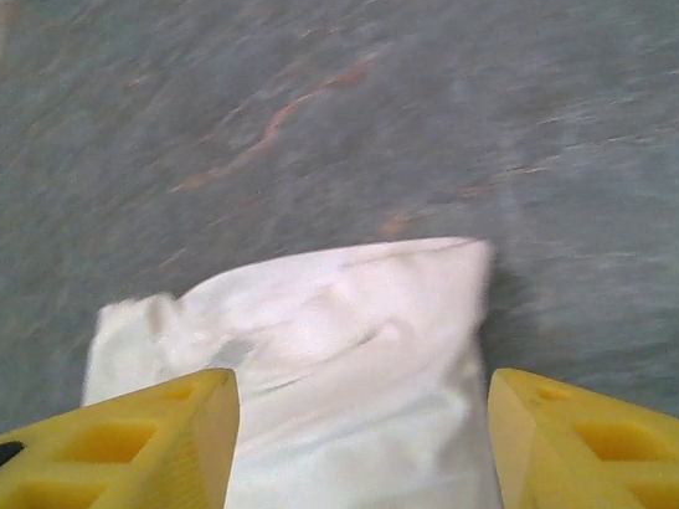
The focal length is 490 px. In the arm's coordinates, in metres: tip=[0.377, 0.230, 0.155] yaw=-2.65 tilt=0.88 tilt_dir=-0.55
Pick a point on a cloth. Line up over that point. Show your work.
Cloth: at (350, 346)
Spot straight below the gripper: (532, 367)
Gap right in the picture ≈ -0.067 m
Gap up in the picture ≈ 0.009 m
Picture right, in the arm's axes = (cos(yaw), sin(yaw)) = (cos(-2.65), sin(-2.65)) = (-0.882, -0.472)
Picture up, in the arm's axes = (-sin(yaw), cos(yaw)) = (0.472, -0.882)
Move = gap right * picture right + gap up * picture up = -0.067 * (-0.882, -0.472) + 0.009 * (0.472, -0.882) = (0.063, 0.024) m
Goal = tip + move = (0.377, 0.230) + (0.063, 0.024) = (0.440, 0.254) m
Distance to move = sqrt(0.063^2 + 0.024^2) = 0.067 m
Lined up before moving (within 0.02 m)? 0.067 >= 0.02, so no
